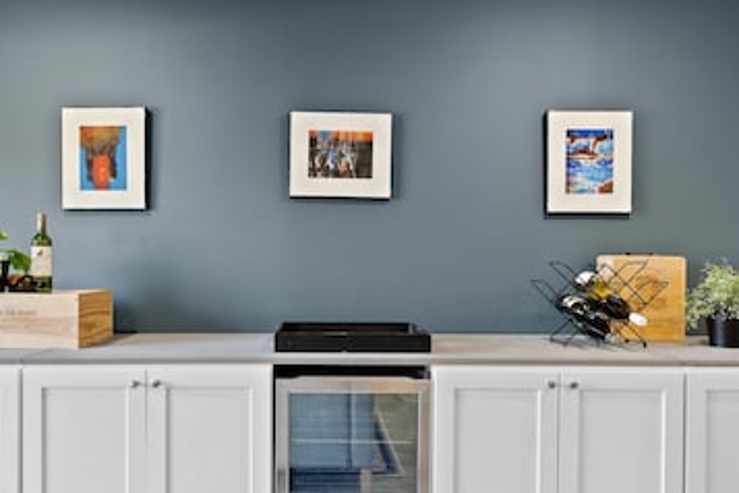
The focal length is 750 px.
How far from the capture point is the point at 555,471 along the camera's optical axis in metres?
2.43

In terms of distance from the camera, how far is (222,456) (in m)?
2.36

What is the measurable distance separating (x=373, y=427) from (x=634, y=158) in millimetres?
1587

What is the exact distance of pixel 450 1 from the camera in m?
3.09

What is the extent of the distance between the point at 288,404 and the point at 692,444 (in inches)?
51.0

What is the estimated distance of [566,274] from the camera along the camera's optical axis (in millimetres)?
3083

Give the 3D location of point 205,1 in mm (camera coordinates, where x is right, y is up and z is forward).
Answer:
(-666, 994, 3029)

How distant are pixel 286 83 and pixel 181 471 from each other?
1.56 meters

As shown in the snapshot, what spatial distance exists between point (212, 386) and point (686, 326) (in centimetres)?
190

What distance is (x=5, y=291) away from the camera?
257 centimetres

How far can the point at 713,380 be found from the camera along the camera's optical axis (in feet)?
8.11

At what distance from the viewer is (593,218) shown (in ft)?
10.2

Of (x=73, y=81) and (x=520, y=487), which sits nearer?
(x=520, y=487)

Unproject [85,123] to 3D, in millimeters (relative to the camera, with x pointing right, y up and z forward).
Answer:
(-1142, 495, 2960)

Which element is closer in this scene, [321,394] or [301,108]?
[321,394]

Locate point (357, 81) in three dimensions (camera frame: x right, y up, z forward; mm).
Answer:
(-54, 665, 3056)

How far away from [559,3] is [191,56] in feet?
4.96

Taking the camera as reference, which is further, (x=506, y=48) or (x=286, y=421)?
(x=506, y=48)

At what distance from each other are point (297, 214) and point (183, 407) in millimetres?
975

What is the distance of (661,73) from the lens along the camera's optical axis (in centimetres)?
314

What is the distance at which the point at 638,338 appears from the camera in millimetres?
2798
